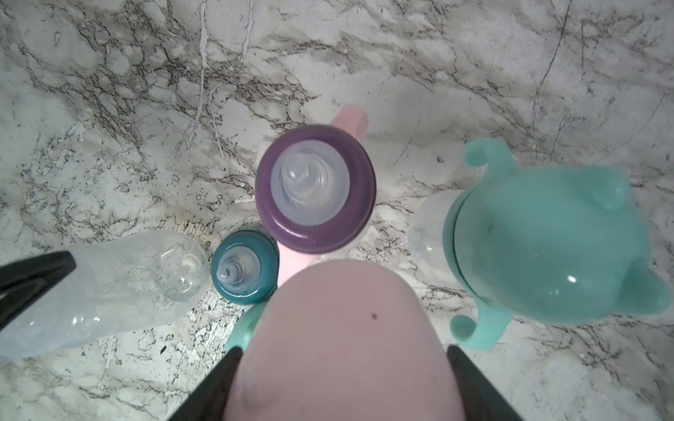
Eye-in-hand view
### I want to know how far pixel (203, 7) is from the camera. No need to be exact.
13 inches

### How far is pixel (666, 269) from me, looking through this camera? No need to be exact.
11 inches

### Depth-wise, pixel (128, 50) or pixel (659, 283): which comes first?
pixel (659, 283)

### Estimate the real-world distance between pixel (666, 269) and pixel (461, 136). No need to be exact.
9 inches

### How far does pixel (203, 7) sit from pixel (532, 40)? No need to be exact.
14 inches

